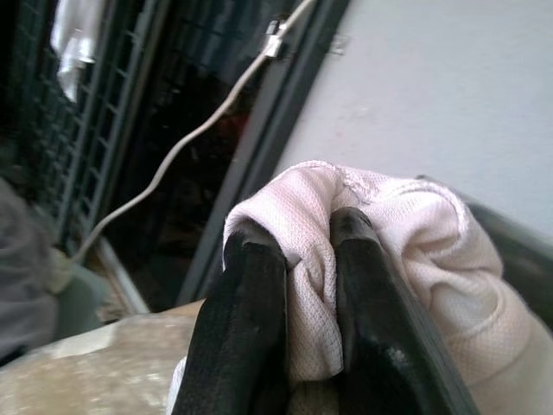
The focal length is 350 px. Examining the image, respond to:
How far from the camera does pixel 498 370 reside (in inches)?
3.03

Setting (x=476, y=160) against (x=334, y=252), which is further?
(x=476, y=160)

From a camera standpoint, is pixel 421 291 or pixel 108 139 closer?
pixel 421 291

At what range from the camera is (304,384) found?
0.061 meters

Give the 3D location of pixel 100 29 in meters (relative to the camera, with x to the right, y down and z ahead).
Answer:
(-0.545, -0.536, 1.073)

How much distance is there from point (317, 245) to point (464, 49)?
1.728ft

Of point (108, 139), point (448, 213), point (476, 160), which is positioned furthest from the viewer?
point (108, 139)

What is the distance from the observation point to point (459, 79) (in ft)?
1.572

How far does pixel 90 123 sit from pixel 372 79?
993 millimetres

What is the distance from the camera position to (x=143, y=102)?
1160mm

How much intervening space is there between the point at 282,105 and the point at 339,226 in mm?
606

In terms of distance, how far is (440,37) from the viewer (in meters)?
0.500

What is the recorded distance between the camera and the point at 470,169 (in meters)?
0.457

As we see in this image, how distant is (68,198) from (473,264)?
146.1cm

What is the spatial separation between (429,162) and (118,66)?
3.277ft

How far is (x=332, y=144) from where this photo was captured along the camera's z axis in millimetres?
616

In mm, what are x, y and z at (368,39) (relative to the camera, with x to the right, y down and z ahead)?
(152, -272, 578)

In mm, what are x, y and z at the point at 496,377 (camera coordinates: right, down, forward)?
(49, 39, 77)

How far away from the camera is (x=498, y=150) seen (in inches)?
17.22

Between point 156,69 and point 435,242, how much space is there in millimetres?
1220

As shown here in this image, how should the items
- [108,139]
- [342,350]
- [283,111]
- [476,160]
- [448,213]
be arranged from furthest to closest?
[108,139] > [283,111] > [476,160] > [448,213] > [342,350]

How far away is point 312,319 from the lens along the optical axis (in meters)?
0.063

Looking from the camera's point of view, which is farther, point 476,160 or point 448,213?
point 476,160
